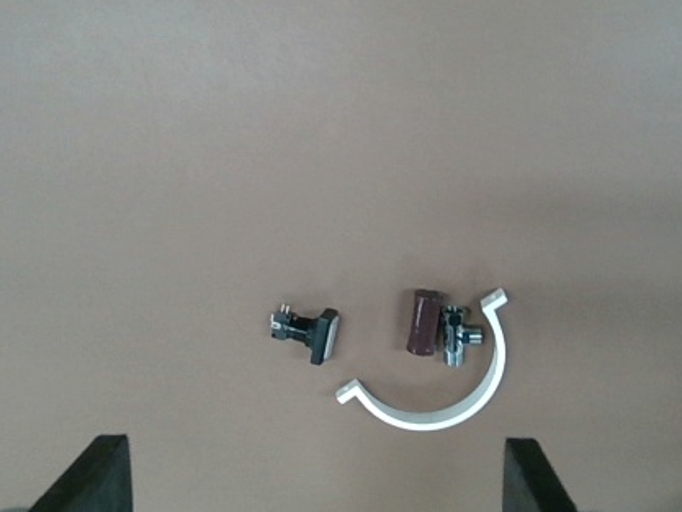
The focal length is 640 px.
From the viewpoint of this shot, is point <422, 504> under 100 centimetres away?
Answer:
yes
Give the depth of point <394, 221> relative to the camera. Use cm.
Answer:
Approximately 62.2 centimetres.
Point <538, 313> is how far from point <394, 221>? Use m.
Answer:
The distance is about 0.173 metres.
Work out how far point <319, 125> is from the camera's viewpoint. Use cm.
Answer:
The camera is 60.5 centimetres from point <319, 125>.
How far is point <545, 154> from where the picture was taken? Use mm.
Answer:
Around 598 millimetres.
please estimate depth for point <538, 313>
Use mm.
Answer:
Looks like 635 millimetres.
